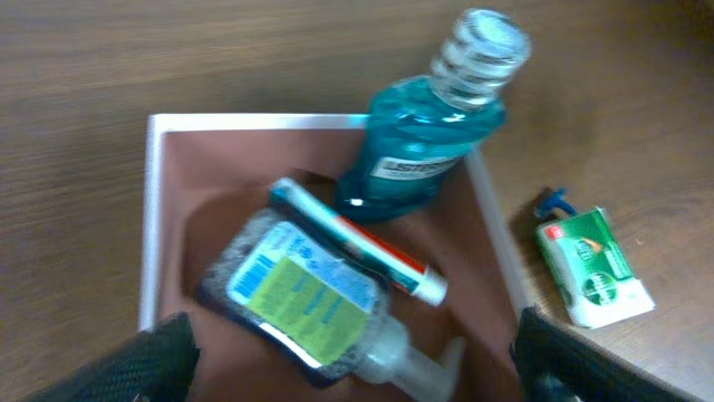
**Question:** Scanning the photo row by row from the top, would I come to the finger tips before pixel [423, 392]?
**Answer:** yes

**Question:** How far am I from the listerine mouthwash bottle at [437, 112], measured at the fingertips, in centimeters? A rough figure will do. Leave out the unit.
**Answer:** 13

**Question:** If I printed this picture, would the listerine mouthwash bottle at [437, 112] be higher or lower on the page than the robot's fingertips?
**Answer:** higher

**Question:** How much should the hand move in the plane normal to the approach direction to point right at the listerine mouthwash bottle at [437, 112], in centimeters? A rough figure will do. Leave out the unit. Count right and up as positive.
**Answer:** (4, 3)

